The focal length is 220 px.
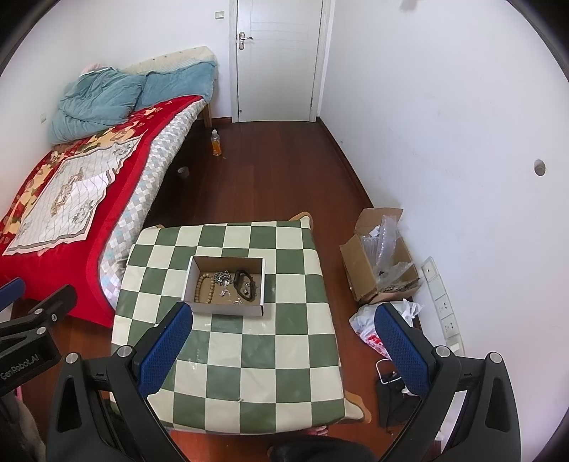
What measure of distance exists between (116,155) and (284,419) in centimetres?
128.1

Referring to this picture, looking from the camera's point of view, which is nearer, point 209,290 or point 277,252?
point 209,290

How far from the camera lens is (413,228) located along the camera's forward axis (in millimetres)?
892

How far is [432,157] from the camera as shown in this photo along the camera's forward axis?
698 millimetres

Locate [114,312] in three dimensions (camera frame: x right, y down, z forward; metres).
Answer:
(-0.556, 0.233, 0.536)

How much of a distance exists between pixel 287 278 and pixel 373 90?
122.9cm

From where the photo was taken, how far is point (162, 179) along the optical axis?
2.880 feet

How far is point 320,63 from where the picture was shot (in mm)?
1629

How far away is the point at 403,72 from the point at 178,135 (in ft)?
4.157

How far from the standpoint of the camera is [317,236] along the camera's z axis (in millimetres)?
1206

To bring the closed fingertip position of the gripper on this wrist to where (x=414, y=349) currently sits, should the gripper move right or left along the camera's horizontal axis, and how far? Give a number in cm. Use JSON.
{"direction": "right", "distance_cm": 5.1}

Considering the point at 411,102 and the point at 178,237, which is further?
the point at 411,102

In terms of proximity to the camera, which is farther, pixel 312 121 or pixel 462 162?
pixel 312 121

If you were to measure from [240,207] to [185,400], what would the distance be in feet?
3.660

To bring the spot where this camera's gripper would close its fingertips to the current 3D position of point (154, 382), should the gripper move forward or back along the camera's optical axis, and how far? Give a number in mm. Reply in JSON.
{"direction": "back", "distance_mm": 67}

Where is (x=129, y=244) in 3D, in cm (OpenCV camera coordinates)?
(-51.5, 1.0, 60.9)

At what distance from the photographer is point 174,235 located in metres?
0.613

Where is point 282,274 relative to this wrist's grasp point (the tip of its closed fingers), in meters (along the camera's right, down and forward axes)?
(-0.003, 0.047, 0.429)

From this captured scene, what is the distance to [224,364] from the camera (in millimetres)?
411

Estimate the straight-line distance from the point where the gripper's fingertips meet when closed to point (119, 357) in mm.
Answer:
96

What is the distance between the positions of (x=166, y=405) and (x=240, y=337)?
0.823ft

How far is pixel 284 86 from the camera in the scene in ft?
5.998

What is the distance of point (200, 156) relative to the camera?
5.449 feet

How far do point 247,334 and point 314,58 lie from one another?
7.669ft

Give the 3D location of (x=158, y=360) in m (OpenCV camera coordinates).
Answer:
(-0.051, 0.048, 0.069)

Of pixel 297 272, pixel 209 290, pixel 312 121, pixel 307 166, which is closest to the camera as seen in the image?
pixel 209 290

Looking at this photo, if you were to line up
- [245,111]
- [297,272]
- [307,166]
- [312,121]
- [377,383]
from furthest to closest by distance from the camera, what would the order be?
[312,121], [245,111], [307,166], [377,383], [297,272]
